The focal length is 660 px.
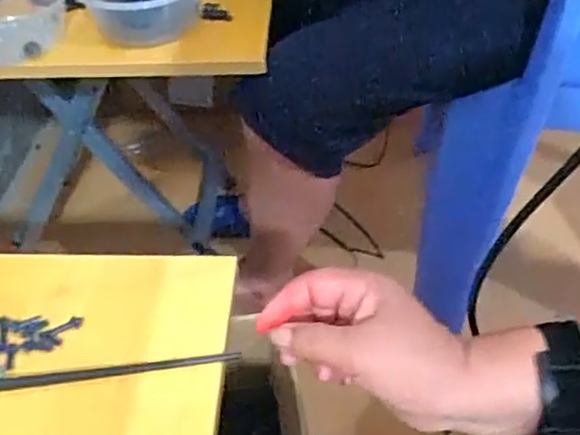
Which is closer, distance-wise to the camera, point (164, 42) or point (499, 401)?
point (499, 401)

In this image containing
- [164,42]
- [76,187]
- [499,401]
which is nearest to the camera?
[499,401]

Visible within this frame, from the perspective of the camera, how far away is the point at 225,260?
1.494 feet

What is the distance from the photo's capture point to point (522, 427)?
35.6 centimetres

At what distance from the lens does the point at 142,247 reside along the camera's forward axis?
1.220 m

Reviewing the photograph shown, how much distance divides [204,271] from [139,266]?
0.046 metres

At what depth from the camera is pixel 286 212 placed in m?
1.172

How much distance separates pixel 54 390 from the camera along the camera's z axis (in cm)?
38.5

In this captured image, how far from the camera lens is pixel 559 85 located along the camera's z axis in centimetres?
68.4

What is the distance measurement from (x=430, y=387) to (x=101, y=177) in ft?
3.499

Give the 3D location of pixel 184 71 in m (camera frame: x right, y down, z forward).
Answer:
(-0.108, -0.149, 0.674)

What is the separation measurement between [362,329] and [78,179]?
40.81 inches

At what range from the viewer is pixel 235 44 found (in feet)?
2.355

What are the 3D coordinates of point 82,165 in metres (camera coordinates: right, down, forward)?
(-0.410, -0.104, 1.284)

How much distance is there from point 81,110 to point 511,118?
0.564 metres

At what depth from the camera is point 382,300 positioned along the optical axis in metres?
0.366

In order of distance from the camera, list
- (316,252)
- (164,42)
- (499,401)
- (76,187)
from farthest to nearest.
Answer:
(76,187) > (316,252) > (164,42) > (499,401)

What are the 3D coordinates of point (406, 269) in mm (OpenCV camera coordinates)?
(190, 86, 1097)

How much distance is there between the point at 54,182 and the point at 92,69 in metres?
0.655

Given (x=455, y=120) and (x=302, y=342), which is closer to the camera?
(x=302, y=342)

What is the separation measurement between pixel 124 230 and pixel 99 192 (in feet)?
0.515

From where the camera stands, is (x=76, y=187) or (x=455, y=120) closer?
(x=455, y=120)

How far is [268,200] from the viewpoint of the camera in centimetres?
114.7
